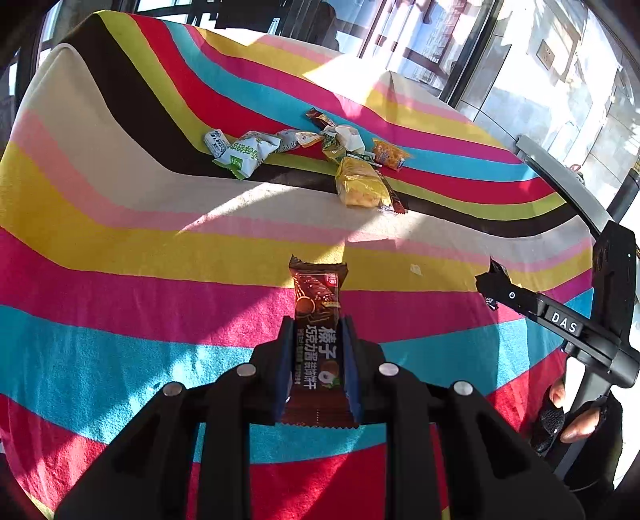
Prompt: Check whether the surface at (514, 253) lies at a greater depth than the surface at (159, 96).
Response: yep

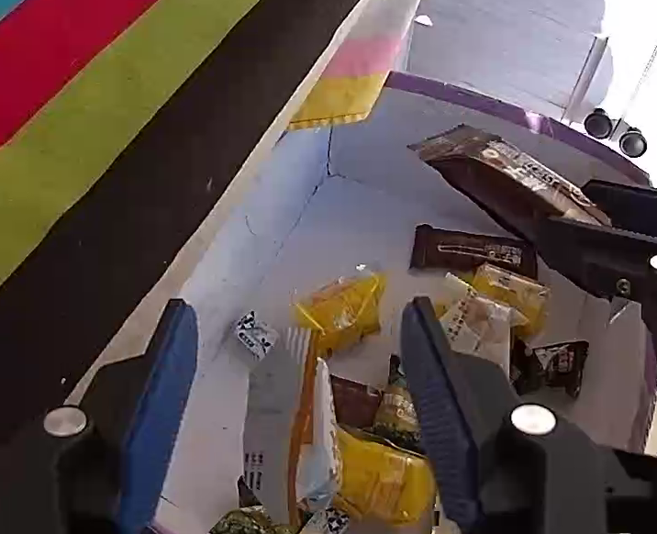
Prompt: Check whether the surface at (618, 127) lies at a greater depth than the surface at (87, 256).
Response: yep

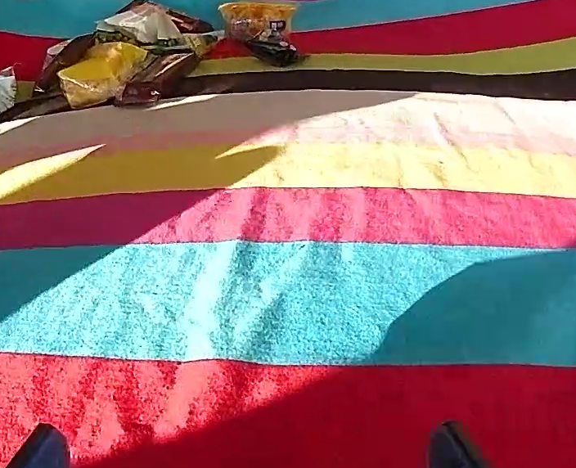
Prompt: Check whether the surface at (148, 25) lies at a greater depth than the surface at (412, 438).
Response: yep

